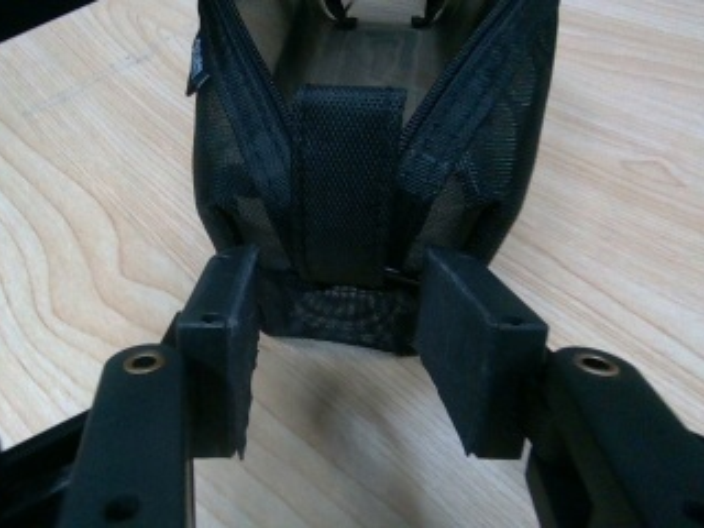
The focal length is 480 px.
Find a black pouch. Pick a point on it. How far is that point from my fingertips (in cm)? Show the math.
Where the fingertips would meet: pixel (329, 291), depth ≈ 11.2 cm
Black pouch: pixel (368, 115), depth ≈ 6.8 cm
Ahead = object depth - fingertip depth = 6.8 - 11.2 = -4.4 cm
Right of the fingertips ≈ 0.2 cm
Down from the fingertips ≈ -2.7 cm
Straight-line distance = sqrt(ahead^2 + right^2 + down^2) = sqrt((-4.4)^2 + 0.2^2 + (-2.7)^2) = 5.2 cm
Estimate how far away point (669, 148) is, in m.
0.186
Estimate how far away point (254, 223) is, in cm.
9.3
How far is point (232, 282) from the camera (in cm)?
8.3
